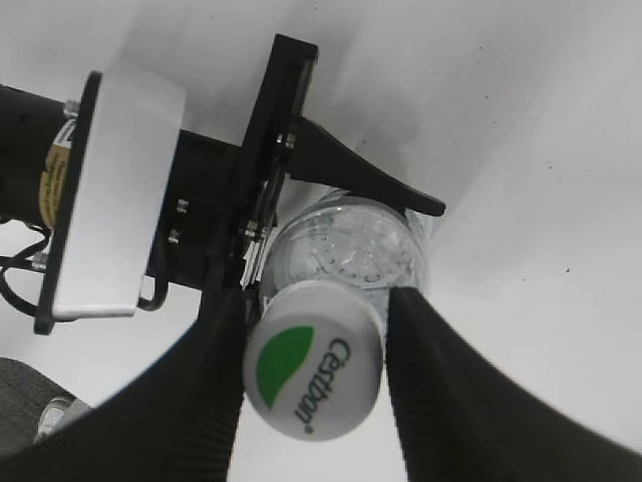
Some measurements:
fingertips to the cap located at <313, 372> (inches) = 0.5
